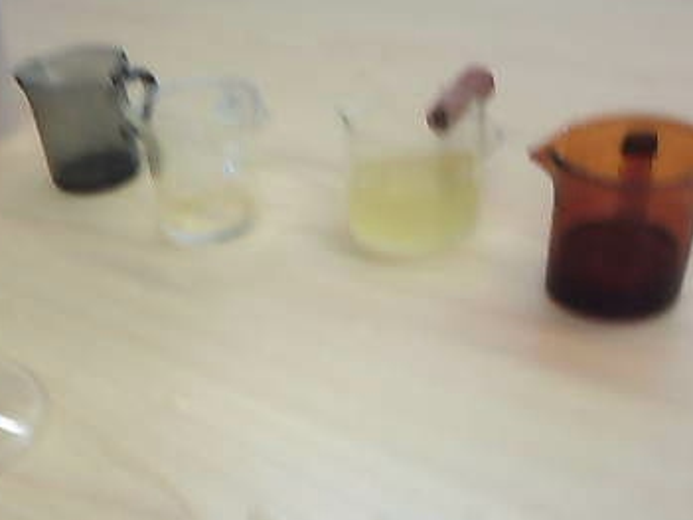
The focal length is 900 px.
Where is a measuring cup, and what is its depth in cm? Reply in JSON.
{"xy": [208, 119], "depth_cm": 42.4}
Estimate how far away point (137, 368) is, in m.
0.36
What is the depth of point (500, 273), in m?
0.38
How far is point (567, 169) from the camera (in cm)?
31.9
